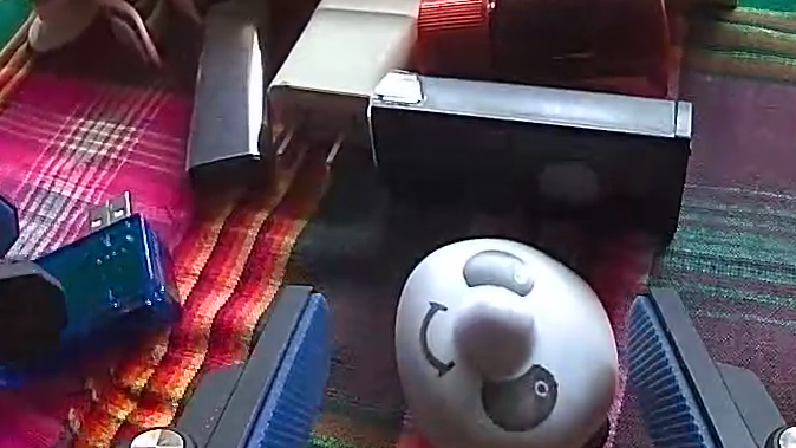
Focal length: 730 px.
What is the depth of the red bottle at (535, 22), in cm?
16.5
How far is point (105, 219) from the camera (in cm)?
17.0
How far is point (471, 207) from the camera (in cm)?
15.7
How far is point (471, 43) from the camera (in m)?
0.161
